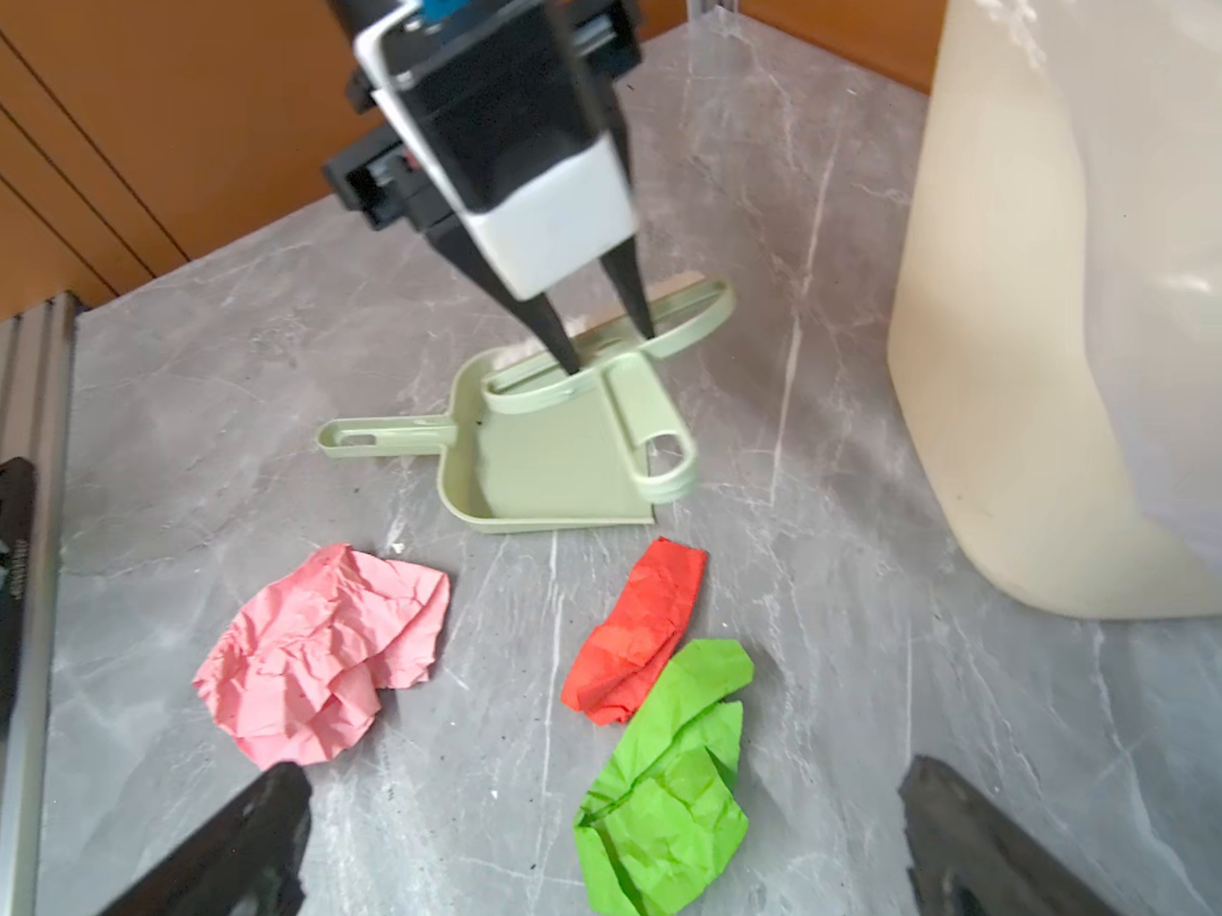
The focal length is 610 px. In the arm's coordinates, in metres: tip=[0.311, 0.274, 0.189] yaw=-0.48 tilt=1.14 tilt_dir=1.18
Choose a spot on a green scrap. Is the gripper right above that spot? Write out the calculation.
Green scrap: at (666, 817)
Where the gripper would land: (674, 877)
Offset right in the picture ~ -0.002 m
Offset up in the picture ~ 0.018 m
Picture right, in the arm's axes = (cos(yaw), sin(yaw)) = (cos(-0.48), sin(-0.48)) = (0.887, -0.462)
Picture up, in the arm's axes = (-sin(yaw), cos(yaw)) = (0.462, 0.887)
Move = offset right * picture right + offset up * picture up = -0.002 * (0.887, -0.462) + 0.018 * (0.462, 0.887) = (0.007, 0.017) m
Goal = tip + move = (0.311, 0.274) + (0.007, 0.017) = (0.318, 0.291) m
Distance to move = sqrt(0.007**2 + 0.017**2) = 0.018 m
Lined up (within 0.02 m)? 0.018 < 0.02, so yes
